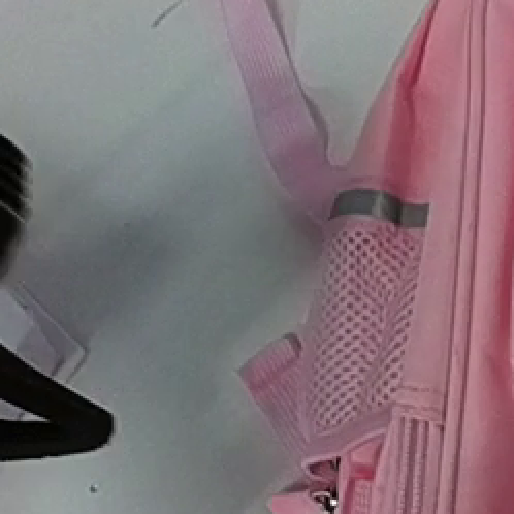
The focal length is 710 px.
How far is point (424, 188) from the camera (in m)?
0.231
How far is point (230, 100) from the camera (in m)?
0.343
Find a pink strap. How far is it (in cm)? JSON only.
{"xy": [294, 139], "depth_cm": 32.3}
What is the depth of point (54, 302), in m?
0.320
